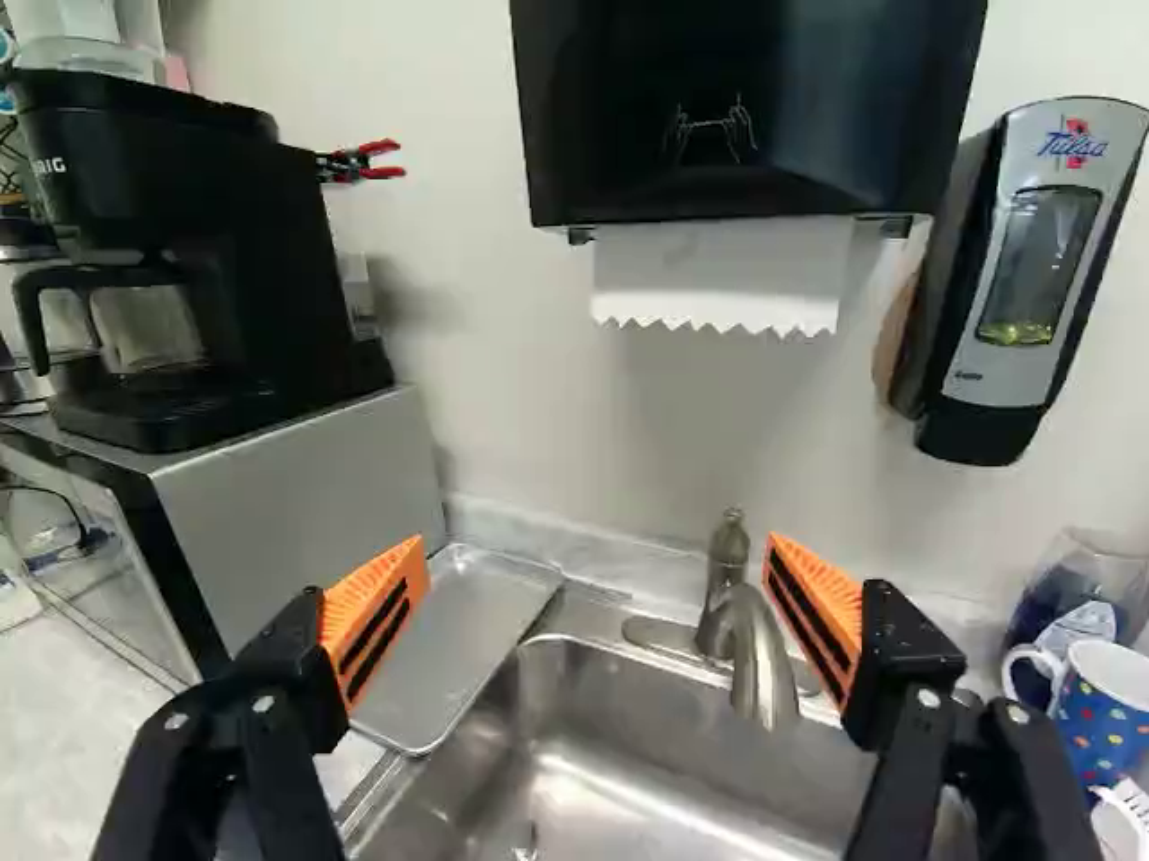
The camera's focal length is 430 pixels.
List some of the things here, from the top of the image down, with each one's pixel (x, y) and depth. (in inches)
1. black paper towel dispenser: [632, 110], 11.4 in
2. red clamp: [345, 165], 19.7 in
3. black coffee maker: [200, 246], 16.0 in
4. white paper towel: [785, 277], 12.4 in
5. clear glass pitcher: [153, 327], 19.5 in
6. silver microwave: [173, 562], 15.2 in
7. metal baking tray: [478, 605], 25.7 in
8. metal faucet: [736, 625], 14.6 in
9. stainless steel sink: [586, 743], 24.2 in

